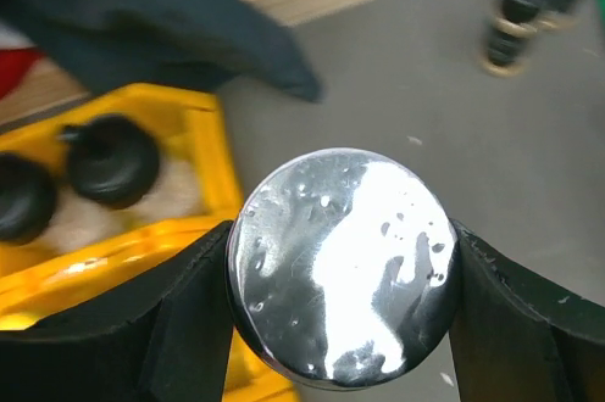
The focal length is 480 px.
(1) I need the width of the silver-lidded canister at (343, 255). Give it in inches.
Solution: Around 2.2 inches
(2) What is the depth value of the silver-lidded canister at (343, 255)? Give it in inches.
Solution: Around 4.5 inches
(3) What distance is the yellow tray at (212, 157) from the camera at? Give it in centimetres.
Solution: Around 37.9 centimetres
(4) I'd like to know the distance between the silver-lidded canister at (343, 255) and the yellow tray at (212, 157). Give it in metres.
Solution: Around 0.284 metres
